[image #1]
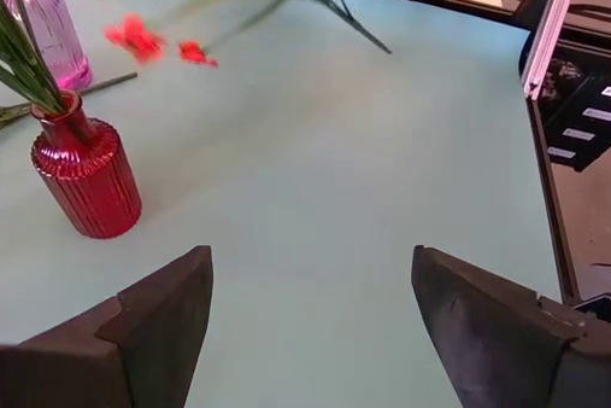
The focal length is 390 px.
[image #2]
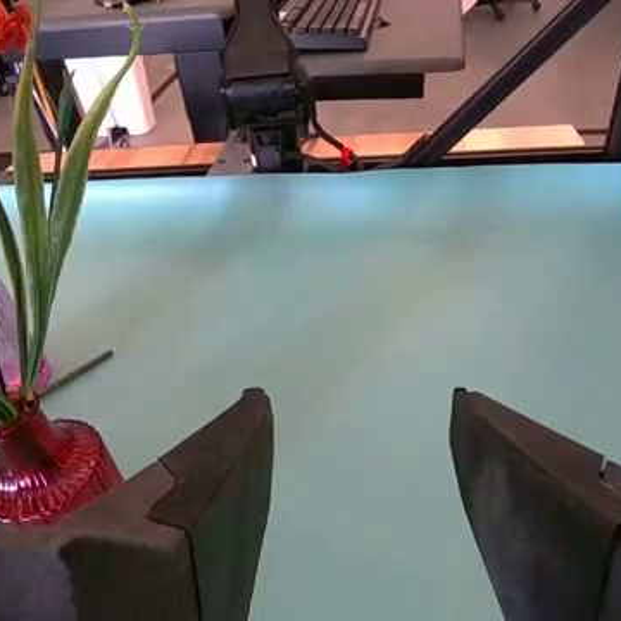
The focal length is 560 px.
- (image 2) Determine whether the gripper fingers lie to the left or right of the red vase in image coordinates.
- right
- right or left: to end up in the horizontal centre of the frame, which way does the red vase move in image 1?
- right
